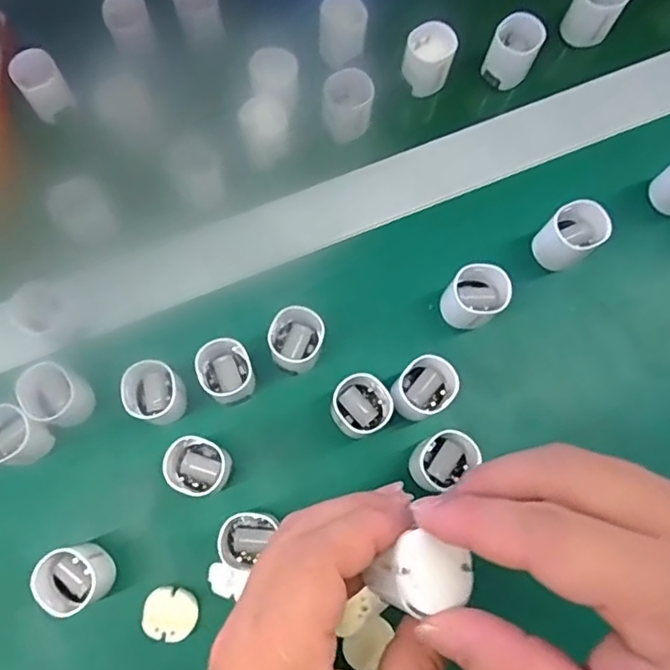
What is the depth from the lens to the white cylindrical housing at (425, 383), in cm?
32.9
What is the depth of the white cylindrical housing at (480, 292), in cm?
34.0
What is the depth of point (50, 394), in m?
0.315
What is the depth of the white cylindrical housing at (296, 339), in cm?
33.5
